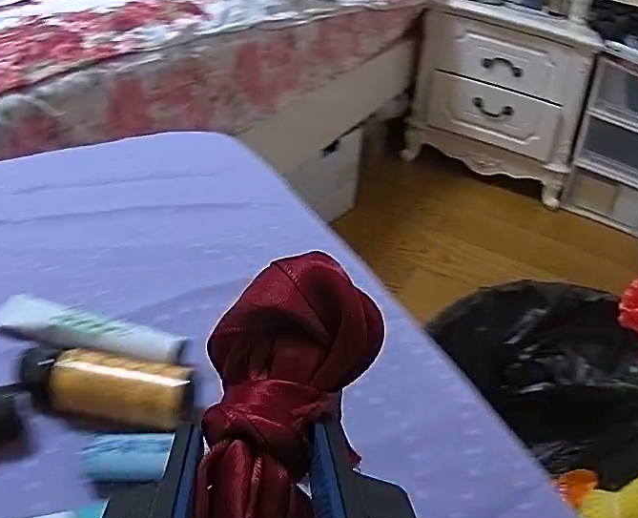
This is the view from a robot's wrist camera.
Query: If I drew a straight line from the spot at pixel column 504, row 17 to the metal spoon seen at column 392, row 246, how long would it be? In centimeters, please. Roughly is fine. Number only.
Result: Not visible.
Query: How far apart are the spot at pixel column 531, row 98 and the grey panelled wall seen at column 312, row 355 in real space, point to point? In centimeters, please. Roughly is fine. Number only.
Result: Not in frame.
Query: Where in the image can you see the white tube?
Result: column 86, row 327
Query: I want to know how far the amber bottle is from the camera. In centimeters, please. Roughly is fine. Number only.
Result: 19
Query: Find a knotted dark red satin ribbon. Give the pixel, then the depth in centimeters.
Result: column 281, row 399, 11 cm
